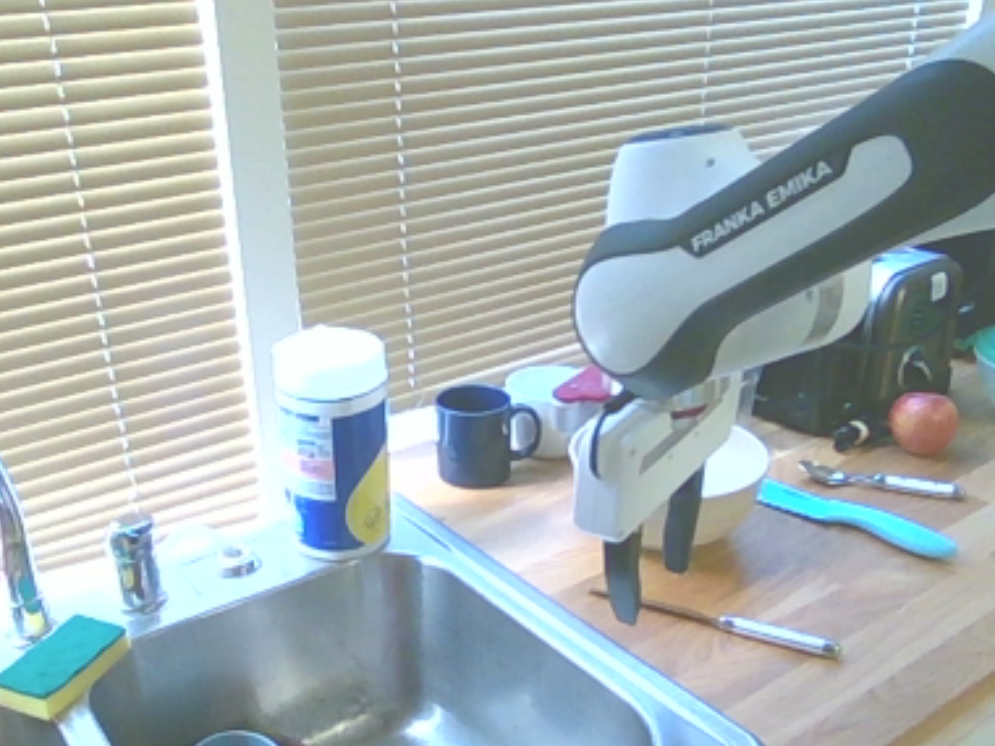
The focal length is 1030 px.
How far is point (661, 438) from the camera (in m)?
0.705
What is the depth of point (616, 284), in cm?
54.7
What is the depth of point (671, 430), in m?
0.716
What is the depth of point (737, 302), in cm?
49.7
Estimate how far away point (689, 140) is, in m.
0.621
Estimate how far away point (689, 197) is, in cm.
62.6
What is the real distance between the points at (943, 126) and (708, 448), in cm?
39.0
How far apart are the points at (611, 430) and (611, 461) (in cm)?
2.2
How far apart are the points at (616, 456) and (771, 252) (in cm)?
20.8
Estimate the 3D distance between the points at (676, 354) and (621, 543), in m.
0.220
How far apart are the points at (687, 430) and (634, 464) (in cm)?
7.8
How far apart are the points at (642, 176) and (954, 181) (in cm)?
24.0
